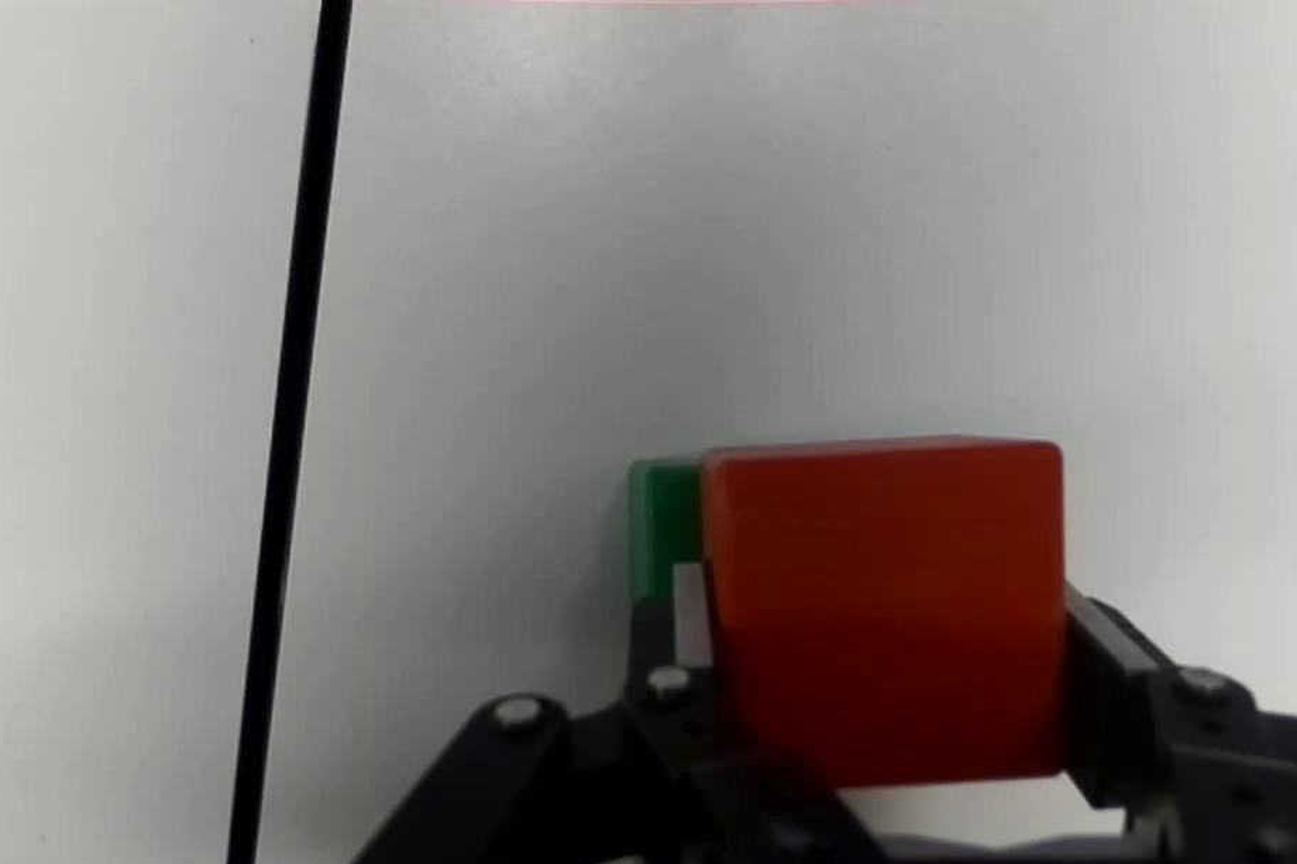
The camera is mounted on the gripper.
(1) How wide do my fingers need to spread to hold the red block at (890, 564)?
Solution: 5.3 centimeters
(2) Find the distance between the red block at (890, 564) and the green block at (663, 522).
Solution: 6.3 centimeters
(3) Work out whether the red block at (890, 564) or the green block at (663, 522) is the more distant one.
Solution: the green block
